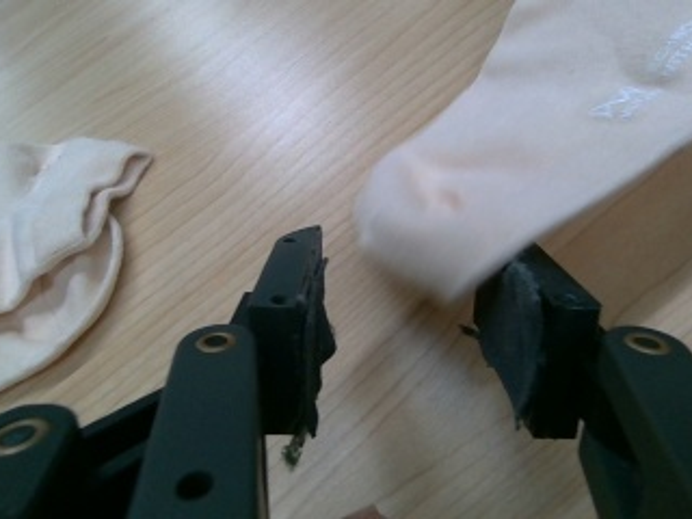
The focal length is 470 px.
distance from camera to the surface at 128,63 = 24.9 centimetres
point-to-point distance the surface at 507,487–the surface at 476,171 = 6.9 centimetres
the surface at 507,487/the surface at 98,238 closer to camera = the surface at 507,487
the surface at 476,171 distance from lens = 10.6 centimetres
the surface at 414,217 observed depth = 10.1 centimetres
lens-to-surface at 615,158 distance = 8.7 centimetres
